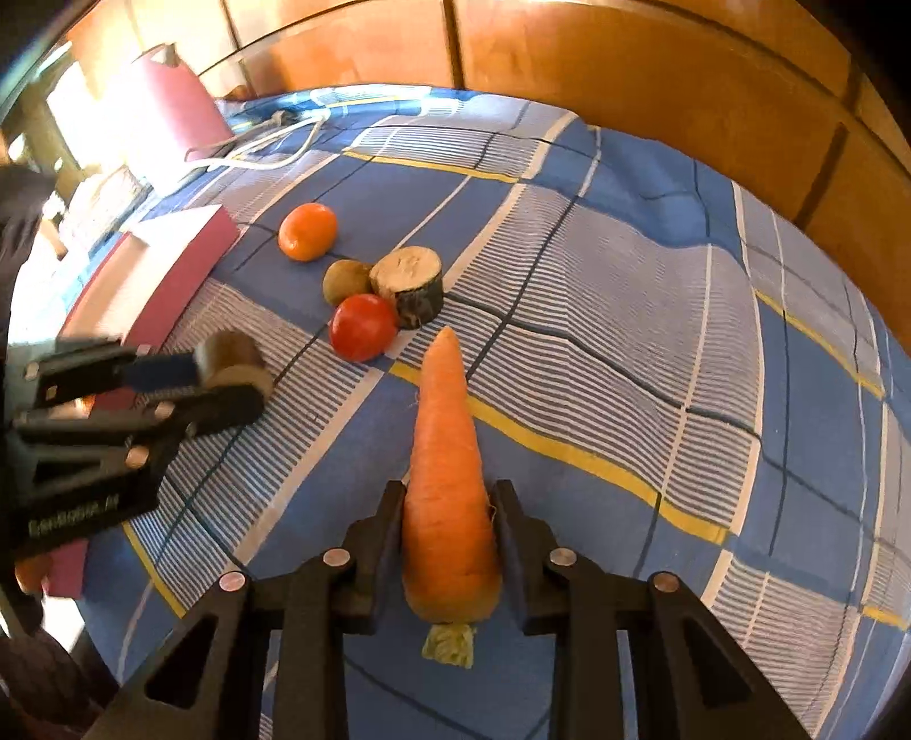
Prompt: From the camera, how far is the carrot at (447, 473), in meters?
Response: The depth is 0.109 meters.

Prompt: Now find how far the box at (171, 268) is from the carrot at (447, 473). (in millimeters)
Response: About 211 millimeters.

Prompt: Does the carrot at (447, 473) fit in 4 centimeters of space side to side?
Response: yes

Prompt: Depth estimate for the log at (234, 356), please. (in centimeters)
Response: Looks like 12.5 centimeters.

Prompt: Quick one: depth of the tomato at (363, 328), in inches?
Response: 5.6 inches, roughly.

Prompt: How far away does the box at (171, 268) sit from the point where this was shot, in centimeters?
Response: That's 15.9 centimeters.

